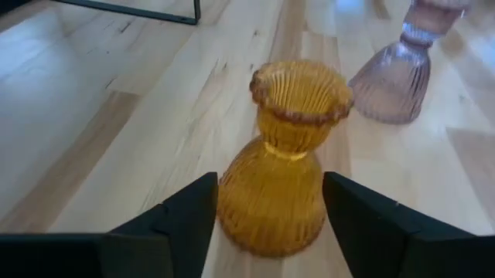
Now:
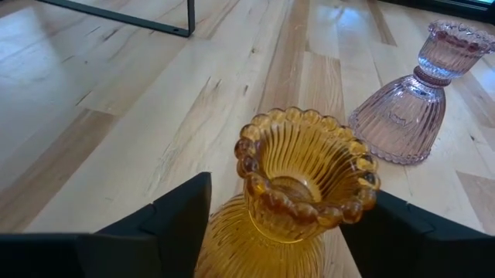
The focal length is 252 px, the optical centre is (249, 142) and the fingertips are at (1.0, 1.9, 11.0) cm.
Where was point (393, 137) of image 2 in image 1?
[385, 100]
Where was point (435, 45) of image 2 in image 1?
[416, 10]
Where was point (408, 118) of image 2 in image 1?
[397, 81]
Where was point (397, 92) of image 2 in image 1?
[386, 58]
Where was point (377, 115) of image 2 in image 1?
[369, 82]
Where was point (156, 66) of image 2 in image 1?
[170, 52]
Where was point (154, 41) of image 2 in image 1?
[165, 30]
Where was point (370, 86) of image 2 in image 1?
[365, 59]
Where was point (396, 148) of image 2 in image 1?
[388, 109]
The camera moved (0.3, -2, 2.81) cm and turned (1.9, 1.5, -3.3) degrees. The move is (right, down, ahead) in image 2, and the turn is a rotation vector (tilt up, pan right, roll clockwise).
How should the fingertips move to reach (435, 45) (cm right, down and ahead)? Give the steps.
Same point in image 1: (416, 10)
Lens distortion: small
Without the rotation = (416, 10) rotated by (-1.9, -1.5, 3.3) degrees = (411, 32)
Shift in x = 411 - 435 = -24 px
Pixels from centre = 411 - 249 = 162 px
Depth = (focal length * move right - pixels from centre * move ahead) / shift = (252 * 0.3 - 162 * 2.81) / (-24) = (75.6 - 455.22) / (-24) = -379.62 / (-24) = 15.8 cm
Right of the camera: about 11.9 cm
Down from the camera: about -6.2 cm
Offset = (right, down, depth) - fingertips = (11.9, -6.2, 15.8) - (1.0, 1.9, 11.0) = (10.9, -8.1, 4.8) cm
If I closed now, would that point be between the fingertips? no
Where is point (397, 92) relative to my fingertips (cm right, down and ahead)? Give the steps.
Same point in image 1: (386, 58)
Lens distortion: small
Without the rotation = (386, 58) rotated by (-1.9, -1.5, 3.3) degrees = (381, 76)
Shift in x = 381 - 397 = -16 px
Pixels from centre = 381 - 249 = 132 px
Depth = (focal length * move right - pixels from centre * move ahead) / shift = (252 * 0.3 - 132 * 2.81) / (-16) = (75.6 - 370.92) / (-16) = -295.32 / (-16) = 18.5 cm
Right of the camera = (x - centre x) * depth / focal length = (397 - 249) * 18.5 / 252 = 10.9 cm
Down from the camera = (y - centre y) * depth / focal length = (92 - 142) * 18.5 / 252 = -3.7 cm
Offset = (right, down, depth) - fingertips = (10.9, -3.7, 18.5) - (1.0, 1.9, 11.0) = (9.9, -5.6, 7.5) cm
If I closed now, would that point be between the fingertips? no
